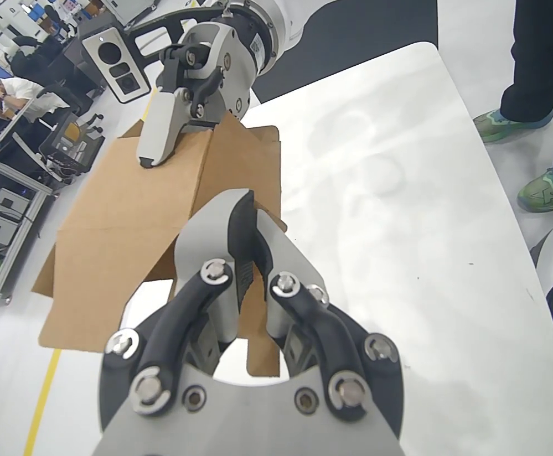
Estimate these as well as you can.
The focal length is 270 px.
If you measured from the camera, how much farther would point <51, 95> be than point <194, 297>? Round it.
2.3 m.
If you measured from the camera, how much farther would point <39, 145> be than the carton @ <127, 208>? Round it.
2.2 m.
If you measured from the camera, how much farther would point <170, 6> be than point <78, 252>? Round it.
3.8 m.
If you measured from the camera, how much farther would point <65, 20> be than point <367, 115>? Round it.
2.9 m.
